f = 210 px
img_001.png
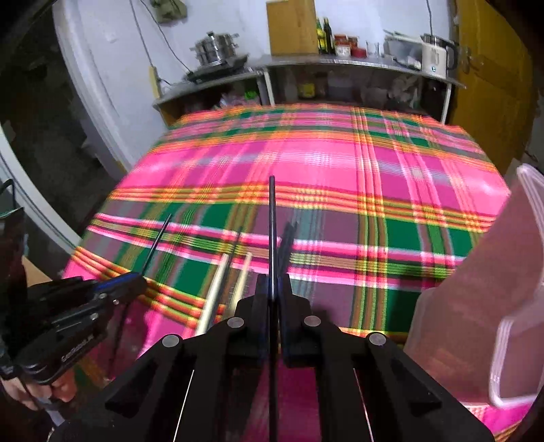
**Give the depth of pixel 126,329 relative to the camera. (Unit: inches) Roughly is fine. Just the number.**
7

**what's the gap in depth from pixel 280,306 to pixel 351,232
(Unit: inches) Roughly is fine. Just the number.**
4

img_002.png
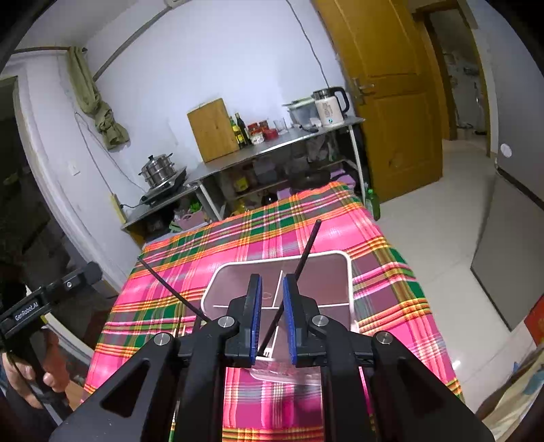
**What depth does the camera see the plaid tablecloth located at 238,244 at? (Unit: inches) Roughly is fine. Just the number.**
20

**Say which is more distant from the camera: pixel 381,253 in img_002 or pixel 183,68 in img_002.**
pixel 183,68 in img_002

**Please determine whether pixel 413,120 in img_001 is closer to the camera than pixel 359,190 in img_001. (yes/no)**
no

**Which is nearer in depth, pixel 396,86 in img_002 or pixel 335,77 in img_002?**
pixel 396,86 in img_002

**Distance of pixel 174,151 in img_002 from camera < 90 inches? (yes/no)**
yes

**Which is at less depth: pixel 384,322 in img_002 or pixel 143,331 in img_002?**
pixel 384,322 in img_002

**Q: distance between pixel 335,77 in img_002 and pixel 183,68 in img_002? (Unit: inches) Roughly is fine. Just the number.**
47

